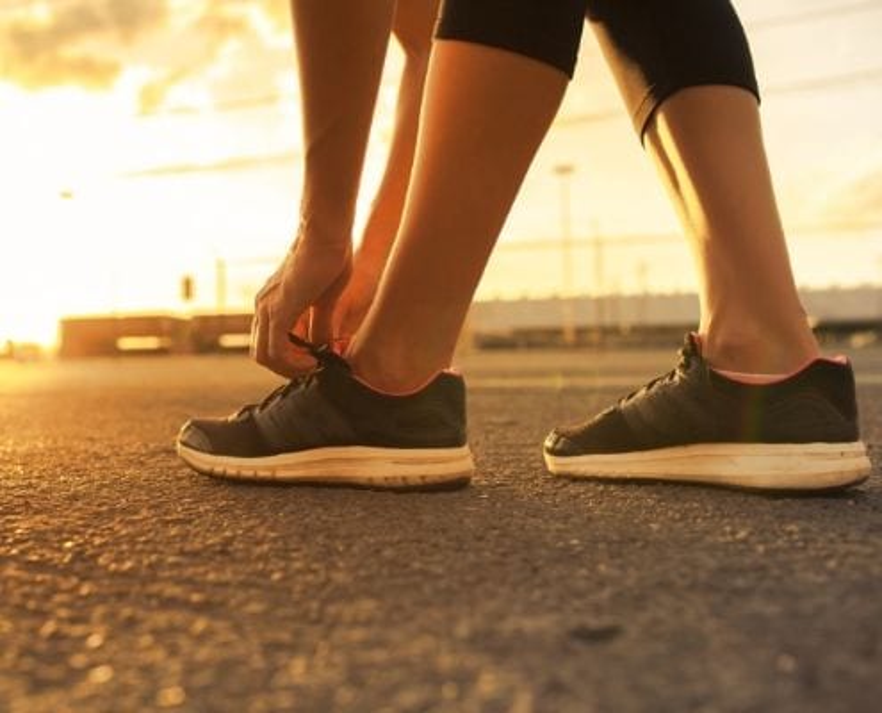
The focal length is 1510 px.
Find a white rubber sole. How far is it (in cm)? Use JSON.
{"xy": [727, 467], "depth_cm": 126.4}
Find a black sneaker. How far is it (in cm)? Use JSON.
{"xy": [724, 432], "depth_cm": 127.3}
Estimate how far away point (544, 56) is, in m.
1.24
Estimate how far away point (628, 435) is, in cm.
134.4
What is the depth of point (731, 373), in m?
1.29
